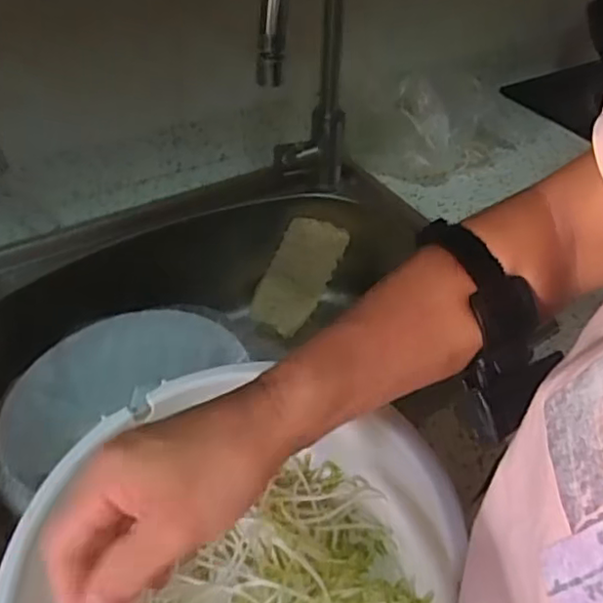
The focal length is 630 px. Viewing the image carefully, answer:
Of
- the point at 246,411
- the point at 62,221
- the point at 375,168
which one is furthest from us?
the point at 375,168

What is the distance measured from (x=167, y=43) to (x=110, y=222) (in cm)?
24.4

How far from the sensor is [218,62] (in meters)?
0.853

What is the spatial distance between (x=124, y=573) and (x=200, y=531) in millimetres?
33

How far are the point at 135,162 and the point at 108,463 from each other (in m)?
0.578

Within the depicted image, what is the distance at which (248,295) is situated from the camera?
35.59 inches

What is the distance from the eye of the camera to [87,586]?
298 millimetres

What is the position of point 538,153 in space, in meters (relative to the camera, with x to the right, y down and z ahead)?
(0.363, -0.227, 0.907)

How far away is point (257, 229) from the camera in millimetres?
855

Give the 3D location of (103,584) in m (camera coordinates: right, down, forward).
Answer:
(-0.079, 0.114, 0.291)

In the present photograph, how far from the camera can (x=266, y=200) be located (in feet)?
2.759

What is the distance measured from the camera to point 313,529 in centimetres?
45.3

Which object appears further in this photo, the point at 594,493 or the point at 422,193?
the point at 422,193

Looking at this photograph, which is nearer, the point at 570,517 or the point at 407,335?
the point at 570,517

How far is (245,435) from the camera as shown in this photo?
29.4 centimetres

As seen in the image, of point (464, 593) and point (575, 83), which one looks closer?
point (464, 593)

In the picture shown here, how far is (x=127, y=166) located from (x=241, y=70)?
0.727ft

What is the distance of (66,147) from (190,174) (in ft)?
0.549

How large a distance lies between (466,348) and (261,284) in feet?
1.877

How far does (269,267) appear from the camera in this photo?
2.918 ft

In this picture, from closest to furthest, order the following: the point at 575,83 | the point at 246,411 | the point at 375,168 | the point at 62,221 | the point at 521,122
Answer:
the point at 246,411 → the point at 62,221 → the point at 375,168 → the point at 521,122 → the point at 575,83

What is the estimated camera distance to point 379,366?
0.326 m

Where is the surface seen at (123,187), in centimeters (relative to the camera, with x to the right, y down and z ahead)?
(-22.2, -14.8, 81.4)
